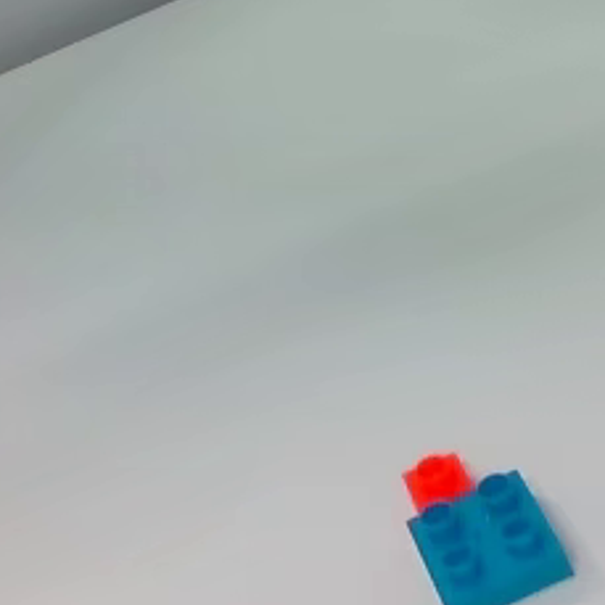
Is the blue block's width under 2 cm? (yes/no)
no
I'd like the distance from the camera to the blue block. Tell me briefly.
The blue block is at a depth of 39.3 cm.
